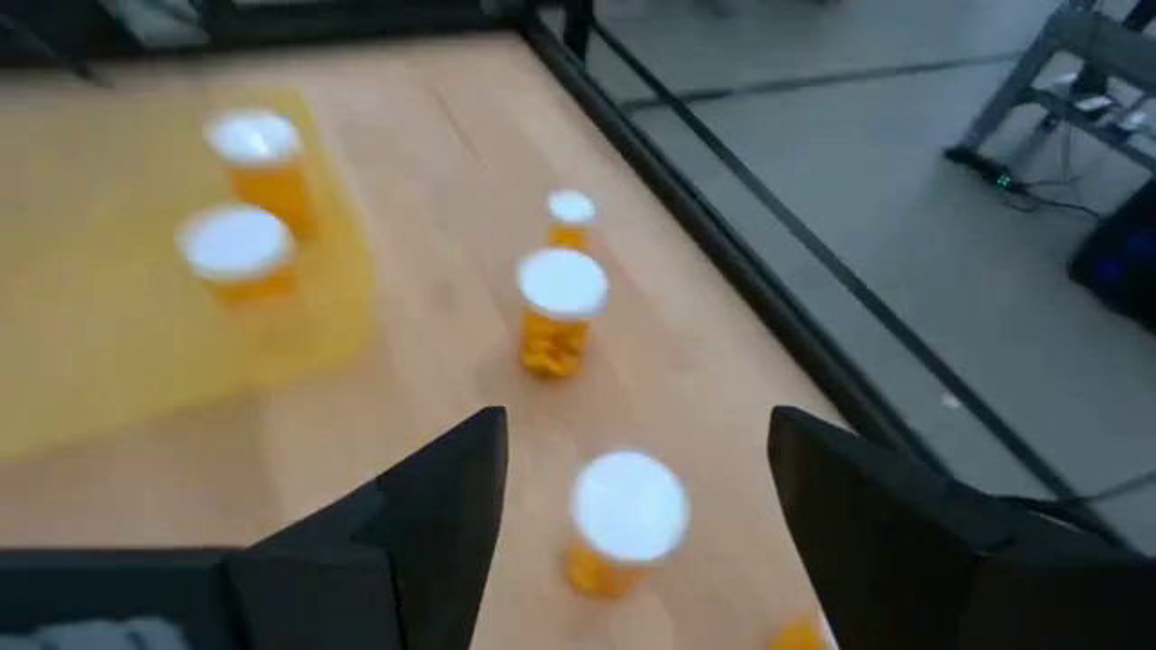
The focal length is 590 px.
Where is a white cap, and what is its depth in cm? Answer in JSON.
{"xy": [627, 499], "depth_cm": 22.7}
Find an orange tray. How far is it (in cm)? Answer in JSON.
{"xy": [127, 349], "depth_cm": 30.7}
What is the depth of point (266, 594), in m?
0.039
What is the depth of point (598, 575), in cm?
24.7
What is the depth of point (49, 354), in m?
0.299
